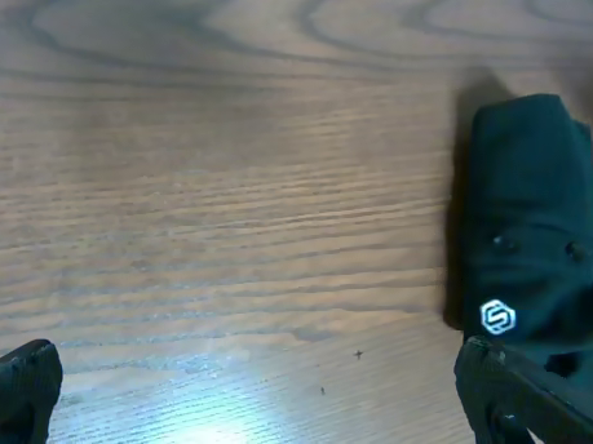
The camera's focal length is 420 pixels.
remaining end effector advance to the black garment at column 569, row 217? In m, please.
0.193 meters along the approach axis.
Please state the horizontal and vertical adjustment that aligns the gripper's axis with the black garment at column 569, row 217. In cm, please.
The gripper should go 22.0 centimeters to the right and 6.1 centimeters down.
